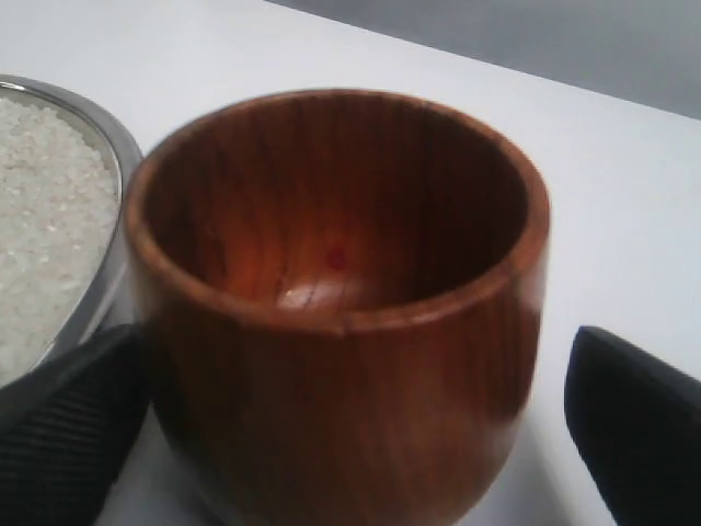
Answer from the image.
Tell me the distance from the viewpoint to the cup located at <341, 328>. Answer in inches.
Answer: about 2.6 inches
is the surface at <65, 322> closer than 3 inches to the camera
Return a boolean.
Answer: false
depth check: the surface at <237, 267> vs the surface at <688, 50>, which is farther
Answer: the surface at <688, 50>
